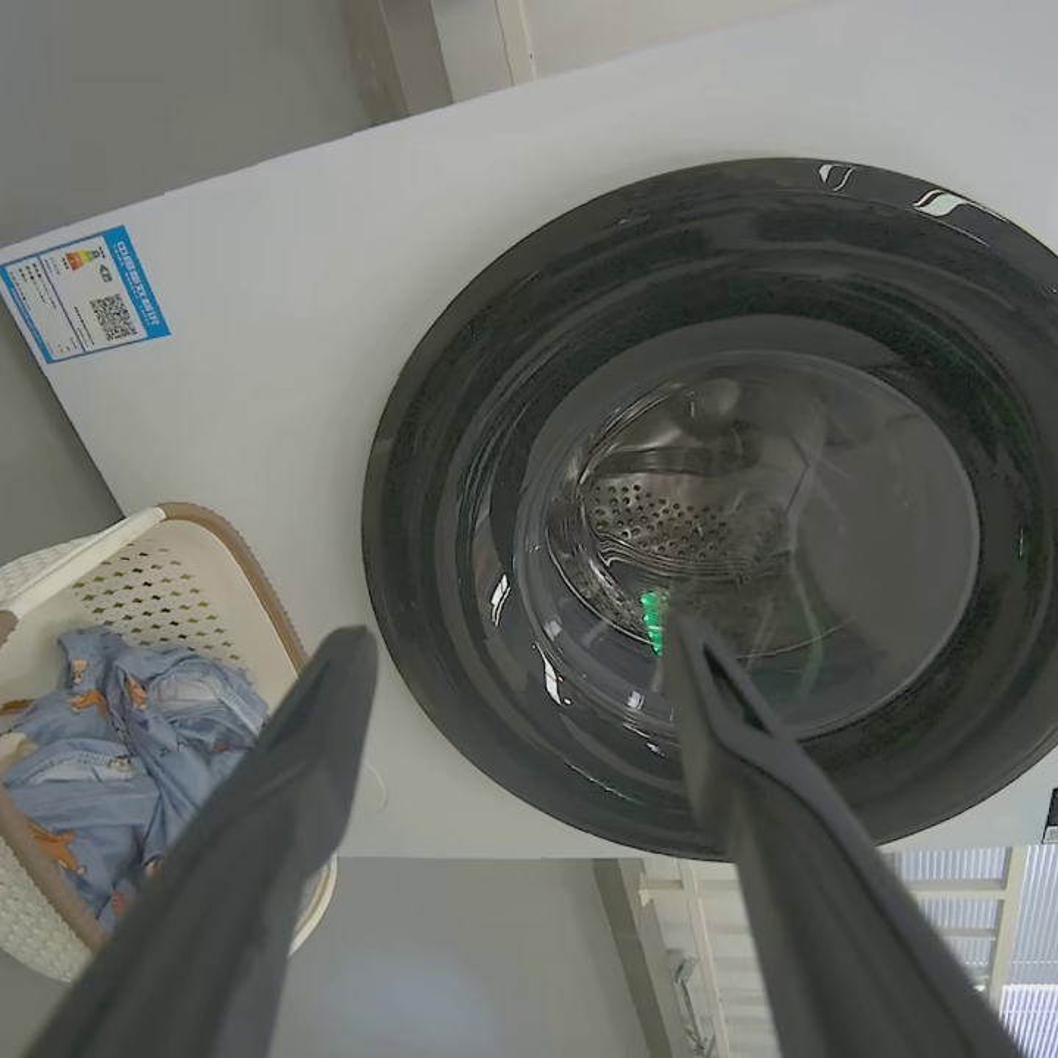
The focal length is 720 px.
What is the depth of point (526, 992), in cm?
119.4
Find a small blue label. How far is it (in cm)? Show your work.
Pixel: (87, 306)
Opposite edges: (64, 243), (100, 350)
Apparent size = sqrt((100 - 64)^2 + (350 - 243)^2) = 113 px
Actual size: about 6.5 cm
Depth = focal length * actual size / apparent size = 720 * 6.5 / 113 = 41.4 cm
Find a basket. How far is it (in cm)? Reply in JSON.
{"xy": [159, 578], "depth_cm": 49.0}
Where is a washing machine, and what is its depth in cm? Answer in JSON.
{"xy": [766, 332], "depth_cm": 38.5}
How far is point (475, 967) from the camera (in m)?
1.025
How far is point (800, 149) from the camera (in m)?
0.340
